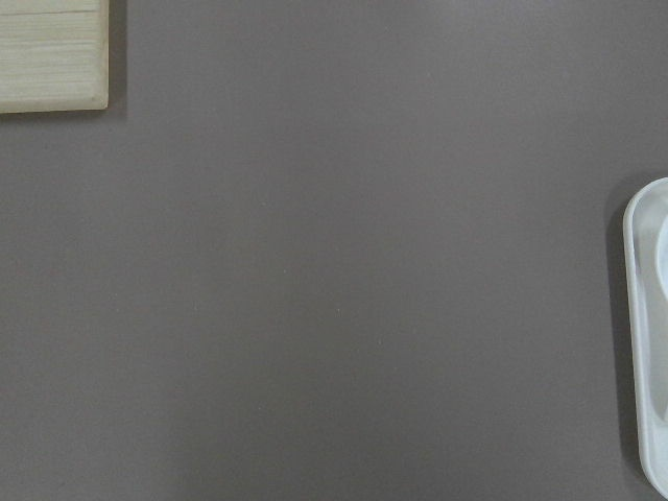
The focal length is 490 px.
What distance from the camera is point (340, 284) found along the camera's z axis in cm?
33.6

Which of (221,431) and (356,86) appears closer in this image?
(221,431)

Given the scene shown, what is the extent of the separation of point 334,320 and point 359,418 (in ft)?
0.22

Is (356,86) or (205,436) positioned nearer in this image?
(205,436)

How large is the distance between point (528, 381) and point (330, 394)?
0.446ft

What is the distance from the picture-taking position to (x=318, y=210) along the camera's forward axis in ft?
1.11

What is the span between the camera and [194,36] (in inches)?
13.73

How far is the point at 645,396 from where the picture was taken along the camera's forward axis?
330 mm

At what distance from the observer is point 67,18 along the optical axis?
1.091 ft

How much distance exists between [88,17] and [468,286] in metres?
0.32

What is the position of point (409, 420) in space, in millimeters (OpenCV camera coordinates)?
(51, 113, 329)

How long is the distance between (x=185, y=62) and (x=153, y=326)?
0.19 metres

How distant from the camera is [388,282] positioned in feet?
1.10

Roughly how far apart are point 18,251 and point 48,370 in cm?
8.4

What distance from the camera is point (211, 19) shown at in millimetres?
350

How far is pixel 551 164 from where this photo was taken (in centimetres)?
34.5

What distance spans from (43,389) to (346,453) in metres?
0.21

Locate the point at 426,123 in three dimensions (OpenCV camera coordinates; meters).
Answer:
(0.065, -0.092, 0.346)

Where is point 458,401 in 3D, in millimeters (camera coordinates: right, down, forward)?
(85, 101, 331)

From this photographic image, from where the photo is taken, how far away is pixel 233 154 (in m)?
0.34
